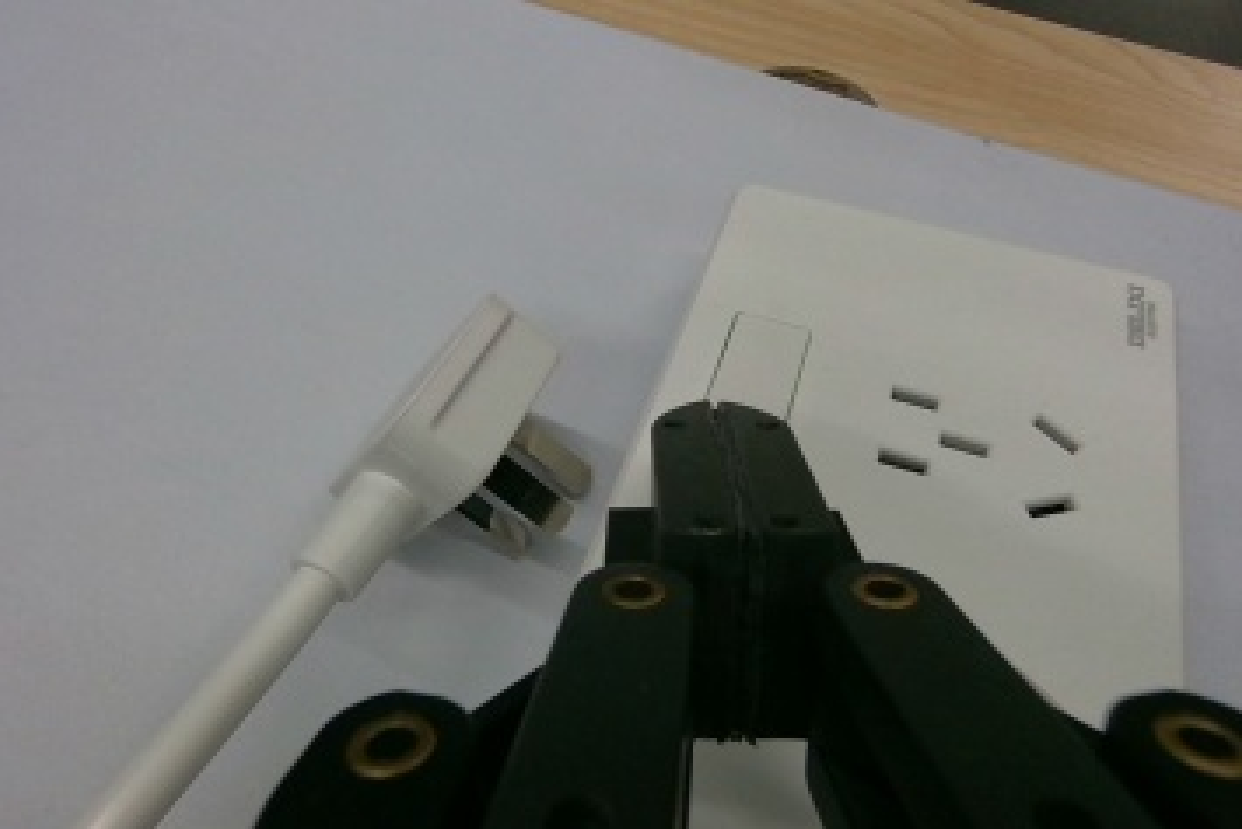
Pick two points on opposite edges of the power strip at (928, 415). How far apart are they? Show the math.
Actual size ≈ 8.5 cm
Edge pixels: (689, 310), (1176, 524)
Size in the image = √((1176 − 689)² + (524 − 310)²) = 532 px
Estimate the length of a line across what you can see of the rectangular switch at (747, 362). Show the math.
Actual size ≈ 1.4 cm
Edge pixels: (718, 355), (799, 375)
Size in the image = √((799 − 718)² + (375 − 355)²) = 83 px
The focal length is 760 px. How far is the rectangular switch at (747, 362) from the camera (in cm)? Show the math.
Distance from the camera = focal length × actual size ÷ size in the image = 760 × 1.4 ÷ 83 = 12.8 cm
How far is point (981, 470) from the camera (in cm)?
12.1
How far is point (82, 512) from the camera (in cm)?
14.3
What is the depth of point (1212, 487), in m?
0.146
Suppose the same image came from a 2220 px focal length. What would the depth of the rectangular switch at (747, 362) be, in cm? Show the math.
Distance from the camera = focal length × actual size ÷ size in the image = 2220 × 1.4 ÷ 83 = 37.4 cm
